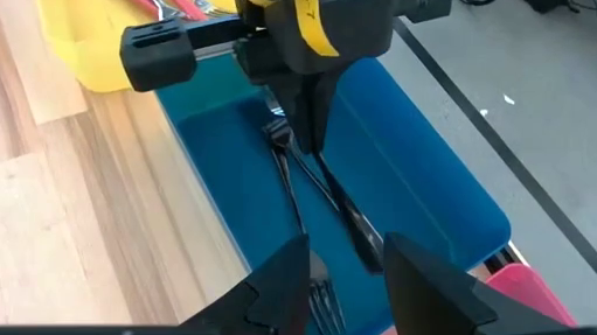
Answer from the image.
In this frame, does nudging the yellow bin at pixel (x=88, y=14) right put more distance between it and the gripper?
no
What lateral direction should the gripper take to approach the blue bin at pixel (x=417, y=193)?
right
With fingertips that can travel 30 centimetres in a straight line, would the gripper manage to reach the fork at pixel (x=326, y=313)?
yes
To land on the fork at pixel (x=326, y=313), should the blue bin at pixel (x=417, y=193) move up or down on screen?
down
